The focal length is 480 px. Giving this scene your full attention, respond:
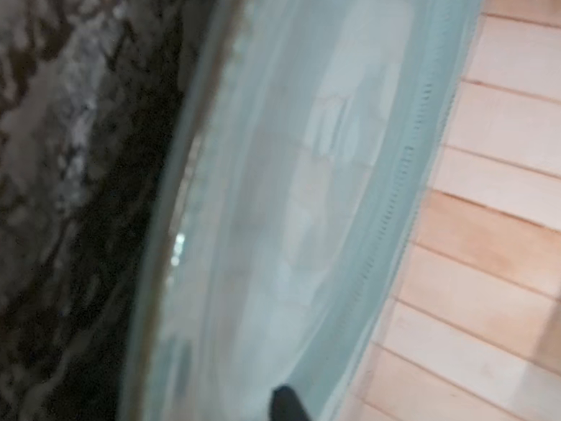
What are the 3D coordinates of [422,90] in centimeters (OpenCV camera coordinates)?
(4.9, -4.1, 17.9)

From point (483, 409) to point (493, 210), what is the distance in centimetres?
21.7

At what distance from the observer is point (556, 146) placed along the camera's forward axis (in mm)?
527

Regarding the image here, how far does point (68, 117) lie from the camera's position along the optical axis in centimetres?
5.6

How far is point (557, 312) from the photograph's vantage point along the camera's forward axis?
0.573 metres

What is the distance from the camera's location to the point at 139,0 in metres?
0.059

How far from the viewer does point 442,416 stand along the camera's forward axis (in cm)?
64.1

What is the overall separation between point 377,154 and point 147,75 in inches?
4.19

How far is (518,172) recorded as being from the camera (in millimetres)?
544

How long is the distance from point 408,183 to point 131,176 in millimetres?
149

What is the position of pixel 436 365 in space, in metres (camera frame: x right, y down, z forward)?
(0.173, 0.162, 0.629)

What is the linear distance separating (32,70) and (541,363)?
2.096ft

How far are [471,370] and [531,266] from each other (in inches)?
5.25

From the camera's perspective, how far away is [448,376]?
62.7 cm

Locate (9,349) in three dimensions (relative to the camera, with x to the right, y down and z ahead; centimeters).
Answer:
(-3.6, 1.7, 6.2)

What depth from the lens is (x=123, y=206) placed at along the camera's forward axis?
7.3 centimetres

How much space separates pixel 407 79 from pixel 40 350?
0.134 m

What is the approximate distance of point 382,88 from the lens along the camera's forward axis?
0.145 m
